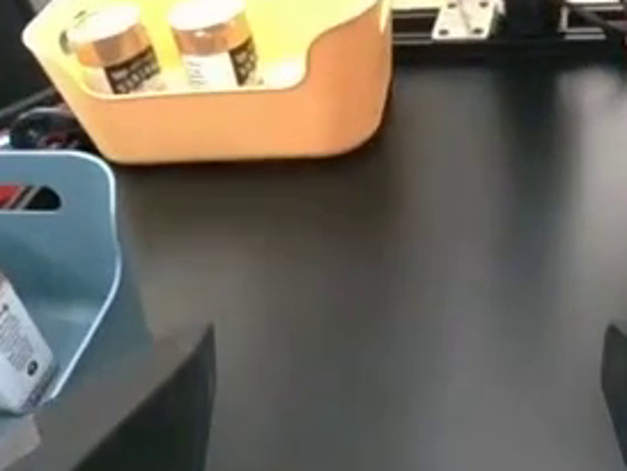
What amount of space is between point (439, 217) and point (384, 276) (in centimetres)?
6.5

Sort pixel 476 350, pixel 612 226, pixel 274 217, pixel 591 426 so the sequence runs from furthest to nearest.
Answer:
1. pixel 274 217
2. pixel 612 226
3. pixel 476 350
4. pixel 591 426

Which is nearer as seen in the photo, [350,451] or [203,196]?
[350,451]

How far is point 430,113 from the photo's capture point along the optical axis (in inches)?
23.72

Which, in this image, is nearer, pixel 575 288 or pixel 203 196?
pixel 575 288

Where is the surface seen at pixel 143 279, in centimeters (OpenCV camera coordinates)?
(-11.6, 3.0, 51.8)

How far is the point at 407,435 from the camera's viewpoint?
38.5cm

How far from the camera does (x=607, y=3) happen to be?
0.648m

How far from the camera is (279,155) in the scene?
577 millimetres

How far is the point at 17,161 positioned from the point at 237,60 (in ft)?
0.638

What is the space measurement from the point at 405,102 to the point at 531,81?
0.106 metres

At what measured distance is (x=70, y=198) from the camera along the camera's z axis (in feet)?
1.442

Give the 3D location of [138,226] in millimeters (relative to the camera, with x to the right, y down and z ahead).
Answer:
(-130, -7, 563)

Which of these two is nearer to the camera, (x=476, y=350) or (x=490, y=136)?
(x=476, y=350)

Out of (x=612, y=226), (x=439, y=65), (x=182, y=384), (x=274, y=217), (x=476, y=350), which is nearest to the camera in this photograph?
(x=182, y=384)

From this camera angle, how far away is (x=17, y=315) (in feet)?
1.389

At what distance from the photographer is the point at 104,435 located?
0.071 metres

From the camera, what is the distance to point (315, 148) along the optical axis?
0.565m

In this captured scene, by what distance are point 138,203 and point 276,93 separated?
0.144m

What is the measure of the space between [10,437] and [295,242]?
44.6 cm

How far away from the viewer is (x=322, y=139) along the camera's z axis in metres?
0.559

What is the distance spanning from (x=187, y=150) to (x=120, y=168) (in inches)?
2.81

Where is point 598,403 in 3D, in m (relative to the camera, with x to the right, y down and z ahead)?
(0.147, 0.086, 0.377)
